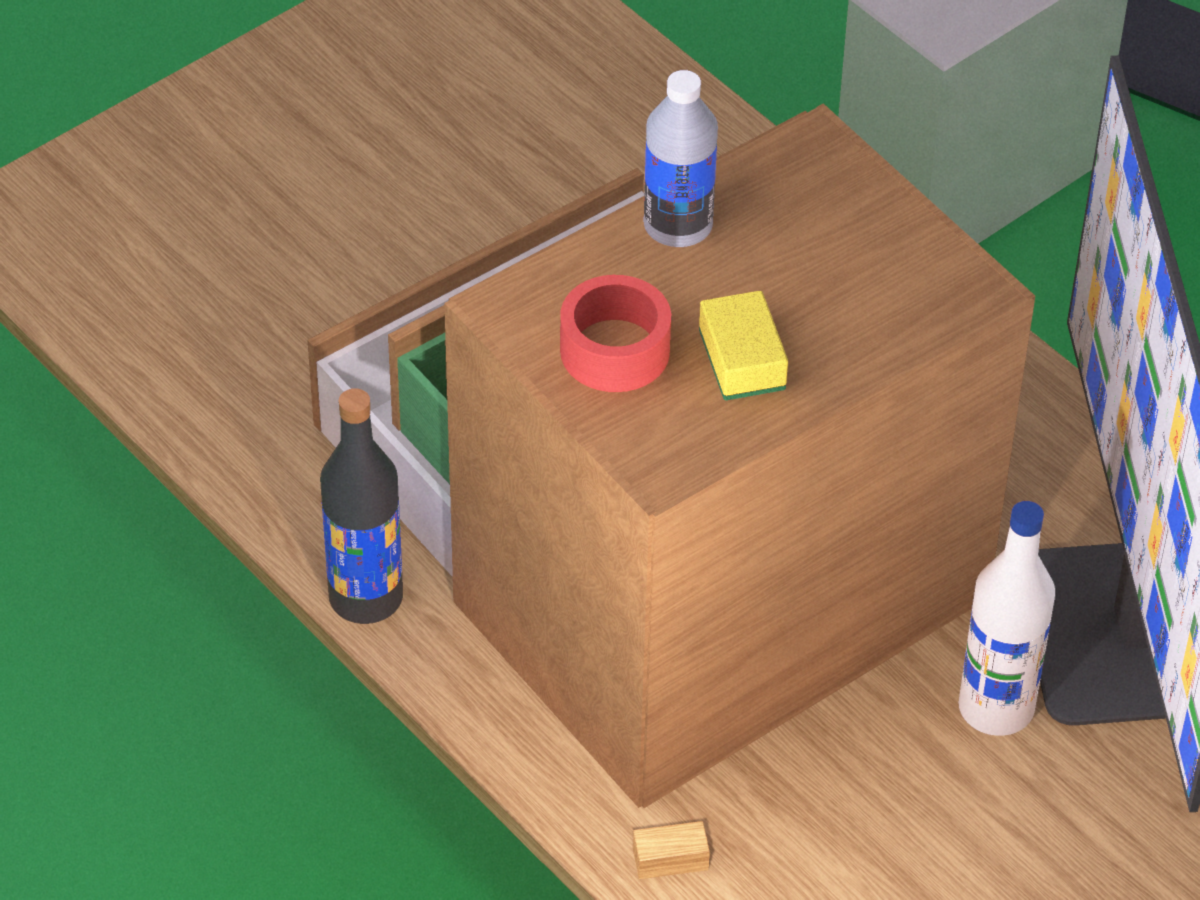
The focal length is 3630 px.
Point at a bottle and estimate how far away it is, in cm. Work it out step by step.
Pixel: (680, 165)
Edges: (646, 157), (715, 159)
Span in pixels = sqrt((715 - 646)^2 + (159 - 157)^2) = 69 px
Real span: about 6.3 cm
Distance from the camera = focal length * real span / span in pixels = 3630 * 6.3 / 69 = 331.4 cm
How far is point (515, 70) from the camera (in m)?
4.196
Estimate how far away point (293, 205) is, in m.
4.052
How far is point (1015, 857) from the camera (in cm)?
350.0
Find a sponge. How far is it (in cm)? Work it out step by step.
Pixel: (743, 345)
Edges: (726, 296), (760, 393)
Span in pixels = sqrt((760 - 726)^2 + (393 - 296)^2) = 103 px
Real span: about 9.8 cm
Distance from the camera = focal length * real span / span in pixels = 3630 * 9.8 / 103 = 345.4 cm
